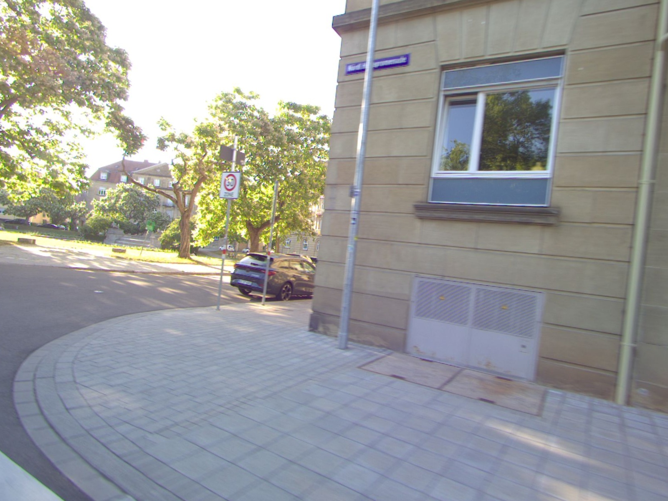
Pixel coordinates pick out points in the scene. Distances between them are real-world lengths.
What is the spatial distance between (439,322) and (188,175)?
68.6ft

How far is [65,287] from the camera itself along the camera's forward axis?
10.0 meters

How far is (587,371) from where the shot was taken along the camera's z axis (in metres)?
5.21

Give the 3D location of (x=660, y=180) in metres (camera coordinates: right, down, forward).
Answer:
(4.03, -0.83, 4.98)

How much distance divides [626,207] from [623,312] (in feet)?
4.20

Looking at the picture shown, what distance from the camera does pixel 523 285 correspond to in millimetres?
5717

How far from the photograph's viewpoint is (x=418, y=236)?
657 centimetres

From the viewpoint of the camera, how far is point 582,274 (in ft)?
17.6

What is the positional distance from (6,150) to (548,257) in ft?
85.9

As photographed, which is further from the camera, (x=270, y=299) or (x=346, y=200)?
(x=270, y=299)

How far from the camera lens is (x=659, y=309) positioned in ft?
16.0

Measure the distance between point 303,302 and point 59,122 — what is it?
25.6 metres

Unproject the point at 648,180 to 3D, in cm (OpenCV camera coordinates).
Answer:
(390, -84, 501)

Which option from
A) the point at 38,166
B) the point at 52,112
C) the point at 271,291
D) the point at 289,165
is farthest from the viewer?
the point at 289,165

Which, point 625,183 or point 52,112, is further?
point 52,112

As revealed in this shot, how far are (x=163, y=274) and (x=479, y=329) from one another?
15.7 metres

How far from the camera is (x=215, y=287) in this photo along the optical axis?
14417 mm

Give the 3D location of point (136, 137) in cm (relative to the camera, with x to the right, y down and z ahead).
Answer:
(-1118, -617, 2395)

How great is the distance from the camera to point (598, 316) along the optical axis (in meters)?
5.21

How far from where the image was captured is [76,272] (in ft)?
46.0

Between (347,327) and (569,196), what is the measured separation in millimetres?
3650

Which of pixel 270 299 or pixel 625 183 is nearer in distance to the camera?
pixel 625 183

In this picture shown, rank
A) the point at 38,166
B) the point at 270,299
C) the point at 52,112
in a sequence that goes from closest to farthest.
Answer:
1. the point at 270,299
2. the point at 52,112
3. the point at 38,166
